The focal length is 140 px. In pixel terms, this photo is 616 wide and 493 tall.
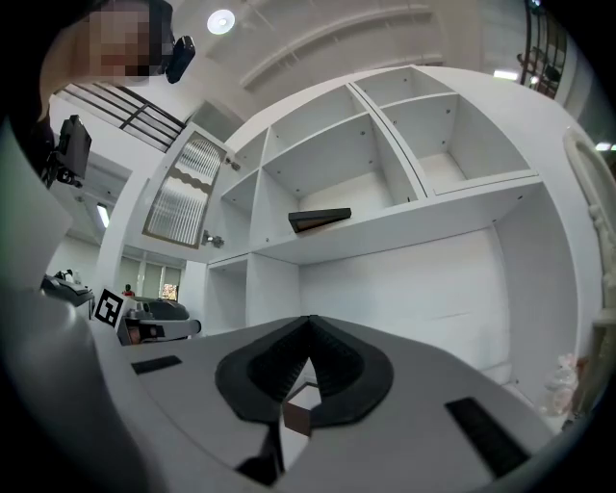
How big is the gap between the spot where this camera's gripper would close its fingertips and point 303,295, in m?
0.459

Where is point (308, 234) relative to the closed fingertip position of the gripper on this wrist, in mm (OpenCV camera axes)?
(1, -78, 190)

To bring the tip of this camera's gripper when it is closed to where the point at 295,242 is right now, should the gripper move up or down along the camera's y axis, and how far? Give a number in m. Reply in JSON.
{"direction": "up", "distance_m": 0.063}

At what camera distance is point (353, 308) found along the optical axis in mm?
446

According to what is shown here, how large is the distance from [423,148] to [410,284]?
0.476m

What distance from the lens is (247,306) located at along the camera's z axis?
1.094 ft

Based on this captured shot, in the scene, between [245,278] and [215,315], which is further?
[245,278]

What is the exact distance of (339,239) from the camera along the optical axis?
323 millimetres

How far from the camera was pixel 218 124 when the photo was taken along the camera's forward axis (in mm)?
2334

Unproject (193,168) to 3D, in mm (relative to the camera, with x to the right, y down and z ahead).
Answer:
(-518, -347, 493)

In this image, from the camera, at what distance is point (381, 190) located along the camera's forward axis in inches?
19.20

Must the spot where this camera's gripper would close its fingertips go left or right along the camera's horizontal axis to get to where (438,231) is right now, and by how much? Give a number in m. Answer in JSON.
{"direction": "right", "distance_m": 0.332}

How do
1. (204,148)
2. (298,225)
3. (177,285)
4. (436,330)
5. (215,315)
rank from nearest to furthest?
(298,225)
(436,330)
(215,315)
(204,148)
(177,285)

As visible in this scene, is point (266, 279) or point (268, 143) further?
point (268, 143)

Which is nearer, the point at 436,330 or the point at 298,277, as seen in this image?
the point at 436,330

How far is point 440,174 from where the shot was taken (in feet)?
1.268

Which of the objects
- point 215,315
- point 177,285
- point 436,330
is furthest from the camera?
point 177,285

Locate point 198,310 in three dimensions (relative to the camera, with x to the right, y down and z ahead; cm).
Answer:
(-96.6, 54.9, 100.8)

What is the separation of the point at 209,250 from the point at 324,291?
1.578 feet

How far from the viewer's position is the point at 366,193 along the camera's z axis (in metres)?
0.516

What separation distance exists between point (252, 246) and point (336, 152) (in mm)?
405

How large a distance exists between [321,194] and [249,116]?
3506 millimetres

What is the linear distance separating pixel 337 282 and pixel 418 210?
1.161 feet

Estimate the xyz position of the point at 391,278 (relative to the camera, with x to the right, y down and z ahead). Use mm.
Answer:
(247, 99, 412)

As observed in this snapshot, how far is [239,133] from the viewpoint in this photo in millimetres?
1799

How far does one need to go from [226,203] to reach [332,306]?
650 mm

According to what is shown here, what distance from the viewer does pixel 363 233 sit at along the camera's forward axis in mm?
297
